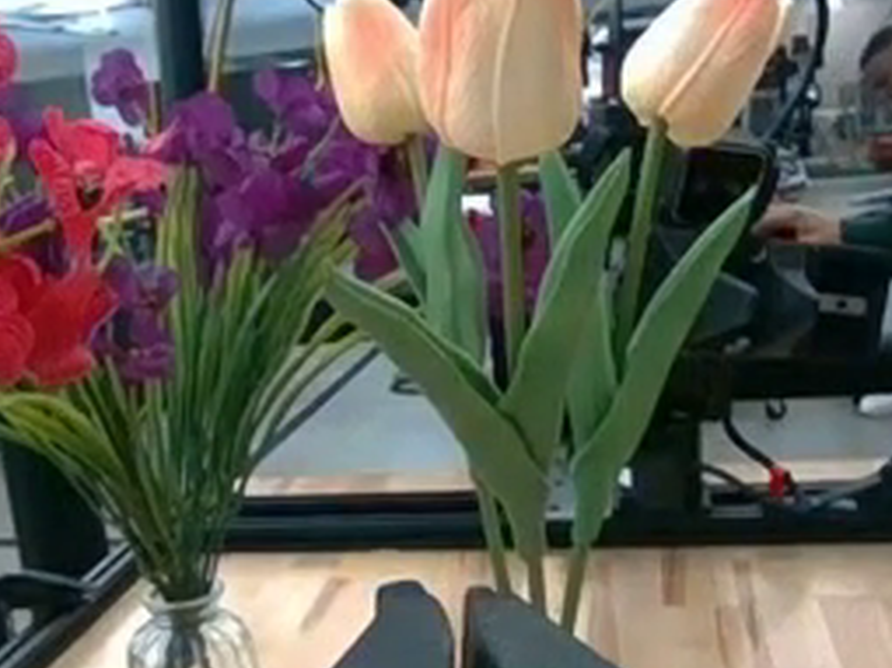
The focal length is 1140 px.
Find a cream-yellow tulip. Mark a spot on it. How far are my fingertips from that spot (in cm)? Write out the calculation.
Where the fingertips would meet: at (458, 635), depth ≈ 11.0 cm
Cream-yellow tulip: at (501, 8), depth ≈ 20.7 cm
Ahead = object depth − fingertip depth = 20.7 − 11.0 = 9.7 cm
Right of the fingertips ≈ 1.7 cm
Down from the fingertips ≈ -9.7 cm
Distance = √(ahead² + right² + down²) = √(9.7² + 1.7² + (-9.7)²) = 13.8 cm
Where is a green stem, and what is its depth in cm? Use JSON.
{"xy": [659, 131], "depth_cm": 29.0}
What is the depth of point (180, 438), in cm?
43.6
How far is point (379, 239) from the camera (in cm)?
39.9
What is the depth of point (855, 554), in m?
0.72
